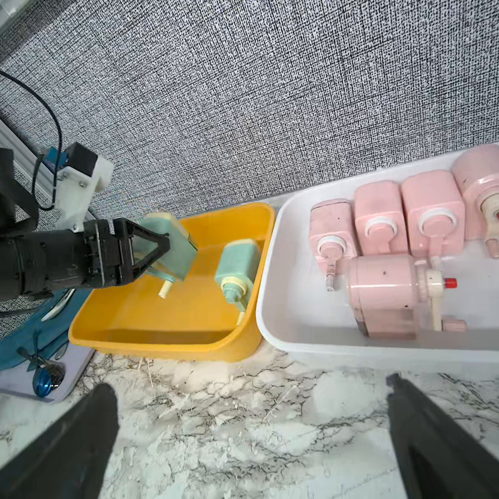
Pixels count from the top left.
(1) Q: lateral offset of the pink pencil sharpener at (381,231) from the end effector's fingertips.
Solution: 15.3 centimetres right, more or less.
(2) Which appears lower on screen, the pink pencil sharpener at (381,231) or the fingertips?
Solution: The fingertips are lower in the image.
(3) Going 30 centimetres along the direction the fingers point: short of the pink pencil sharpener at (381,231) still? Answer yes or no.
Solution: No.
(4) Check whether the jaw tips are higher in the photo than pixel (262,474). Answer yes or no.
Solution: Yes.
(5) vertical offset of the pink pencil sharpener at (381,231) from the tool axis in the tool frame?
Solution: The gripper should go 4.9 centimetres down.
